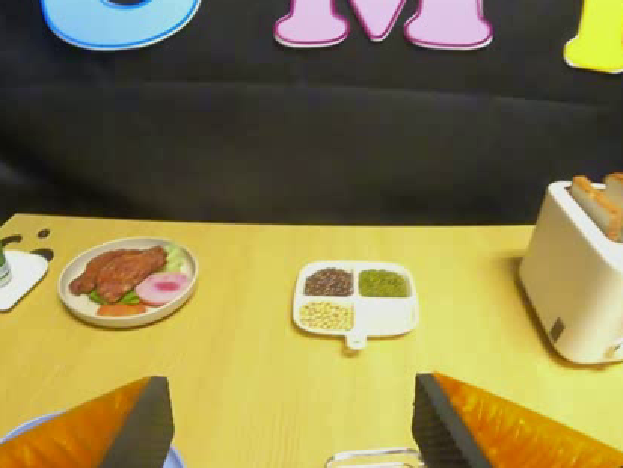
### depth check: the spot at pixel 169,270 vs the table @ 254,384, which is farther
the spot at pixel 169,270

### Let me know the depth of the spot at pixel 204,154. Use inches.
about 33.2 inches

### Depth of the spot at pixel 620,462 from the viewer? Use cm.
about 8.5 centimetres

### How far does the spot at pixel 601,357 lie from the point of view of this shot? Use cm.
about 49.2 centimetres

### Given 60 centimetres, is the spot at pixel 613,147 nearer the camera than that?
nope

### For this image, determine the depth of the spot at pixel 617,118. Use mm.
about 831 millimetres

